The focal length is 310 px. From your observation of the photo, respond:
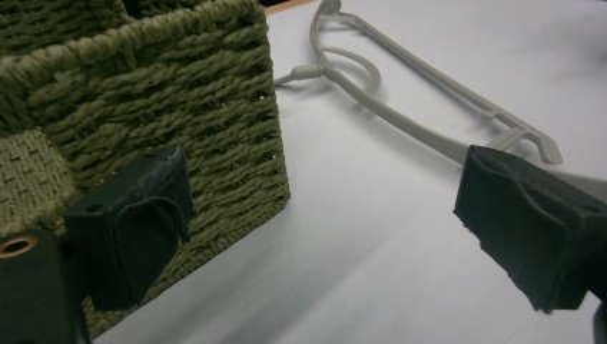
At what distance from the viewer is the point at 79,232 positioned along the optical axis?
6.2 centimetres

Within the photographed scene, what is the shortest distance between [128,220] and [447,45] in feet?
1.322

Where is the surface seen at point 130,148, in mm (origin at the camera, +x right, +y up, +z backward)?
(-64, 9, -114)

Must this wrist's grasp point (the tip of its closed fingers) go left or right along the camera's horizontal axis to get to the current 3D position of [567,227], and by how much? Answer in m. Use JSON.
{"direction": "right", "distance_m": 0.049}

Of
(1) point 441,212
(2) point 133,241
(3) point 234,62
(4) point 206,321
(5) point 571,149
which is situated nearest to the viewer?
(2) point 133,241

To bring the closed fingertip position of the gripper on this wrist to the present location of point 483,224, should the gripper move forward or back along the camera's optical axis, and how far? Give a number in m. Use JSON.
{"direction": "back", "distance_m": 0.023}

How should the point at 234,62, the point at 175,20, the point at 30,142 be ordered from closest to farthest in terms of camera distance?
the point at 175,20
the point at 234,62
the point at 30,142

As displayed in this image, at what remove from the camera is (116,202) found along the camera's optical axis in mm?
64

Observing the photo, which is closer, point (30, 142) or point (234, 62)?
point (234, 62)

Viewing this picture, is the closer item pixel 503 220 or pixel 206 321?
pixel 503 220

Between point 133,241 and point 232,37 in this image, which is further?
point 232,37

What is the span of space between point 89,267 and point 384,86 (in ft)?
0.946

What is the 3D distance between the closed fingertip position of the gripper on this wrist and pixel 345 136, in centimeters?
14.5

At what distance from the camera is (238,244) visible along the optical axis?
180 mm

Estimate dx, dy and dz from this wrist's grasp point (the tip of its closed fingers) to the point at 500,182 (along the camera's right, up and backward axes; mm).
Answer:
(45, -7, 30)

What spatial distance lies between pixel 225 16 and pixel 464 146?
17.8cm

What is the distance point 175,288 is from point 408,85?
265mm

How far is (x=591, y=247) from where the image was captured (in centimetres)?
6.2

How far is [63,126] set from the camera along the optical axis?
96 mm

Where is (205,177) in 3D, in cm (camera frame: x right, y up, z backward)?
(-4.5, -0.2, -14.3)

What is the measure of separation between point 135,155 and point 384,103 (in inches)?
8.66

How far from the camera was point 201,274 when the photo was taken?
0.550 feet

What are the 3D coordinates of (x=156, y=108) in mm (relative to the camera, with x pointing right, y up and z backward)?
(-54, 24, -114)

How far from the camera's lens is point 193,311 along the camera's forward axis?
15.3 centimetres

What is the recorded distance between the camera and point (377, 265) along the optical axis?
0.166m

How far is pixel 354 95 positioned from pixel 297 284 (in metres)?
0.182

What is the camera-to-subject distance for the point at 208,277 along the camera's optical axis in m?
0.166
